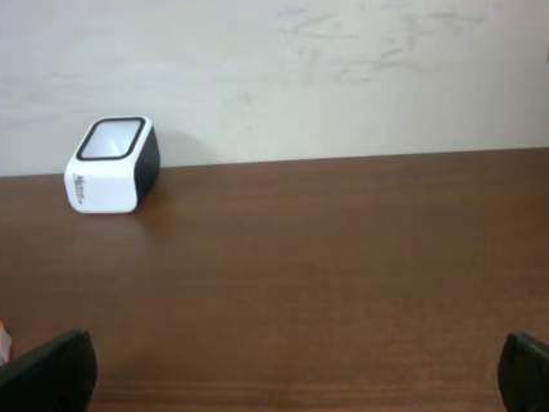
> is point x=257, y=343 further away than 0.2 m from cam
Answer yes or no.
Yes
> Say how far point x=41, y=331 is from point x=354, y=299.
About 0.266 m.
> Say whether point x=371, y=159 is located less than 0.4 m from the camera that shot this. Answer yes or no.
No
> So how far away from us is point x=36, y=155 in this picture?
Its depth is about 0.658 m.
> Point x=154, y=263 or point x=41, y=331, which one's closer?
Going with point x=41, y=331.
